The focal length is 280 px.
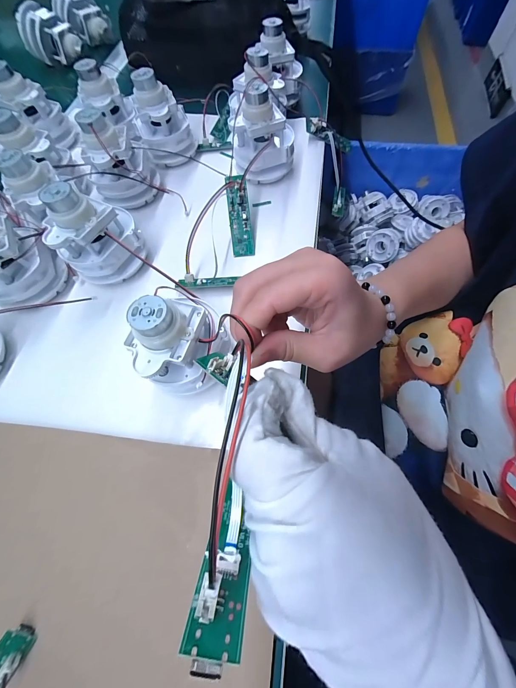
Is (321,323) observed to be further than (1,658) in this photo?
No

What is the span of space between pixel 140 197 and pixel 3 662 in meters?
0.366

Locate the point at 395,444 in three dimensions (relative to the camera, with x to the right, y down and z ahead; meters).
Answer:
(0.141, 0.100, 0.282)

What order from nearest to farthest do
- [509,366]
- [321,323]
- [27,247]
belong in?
[321,323] < [509,366] < [27,247]

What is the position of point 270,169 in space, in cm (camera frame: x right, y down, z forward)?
(1.5, -20.1, 30.1)

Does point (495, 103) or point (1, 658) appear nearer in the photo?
point (1, 658)

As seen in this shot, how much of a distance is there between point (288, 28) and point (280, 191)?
255mm

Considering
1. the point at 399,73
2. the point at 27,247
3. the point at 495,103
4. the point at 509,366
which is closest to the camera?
the point at 509,366

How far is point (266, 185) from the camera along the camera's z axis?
316 mm

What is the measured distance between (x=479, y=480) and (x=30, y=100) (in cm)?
59.0

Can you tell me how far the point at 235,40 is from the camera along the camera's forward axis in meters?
0.342

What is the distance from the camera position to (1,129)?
26.7cm

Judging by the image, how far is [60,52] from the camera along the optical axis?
45.0cm

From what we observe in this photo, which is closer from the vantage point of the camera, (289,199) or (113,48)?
(289,199)

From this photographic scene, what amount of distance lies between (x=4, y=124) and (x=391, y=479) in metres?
0.422

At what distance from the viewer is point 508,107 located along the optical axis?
1399mm

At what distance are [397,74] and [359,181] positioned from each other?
1.427 meters

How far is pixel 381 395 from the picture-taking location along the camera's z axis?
0.300 metres

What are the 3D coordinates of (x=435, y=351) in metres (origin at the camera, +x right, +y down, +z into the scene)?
(0.183, 0.006, 0.275)

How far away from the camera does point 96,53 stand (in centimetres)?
47.3

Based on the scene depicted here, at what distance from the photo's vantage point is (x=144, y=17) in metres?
0.342

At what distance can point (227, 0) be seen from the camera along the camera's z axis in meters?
0.328

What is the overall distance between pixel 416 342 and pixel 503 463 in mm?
131
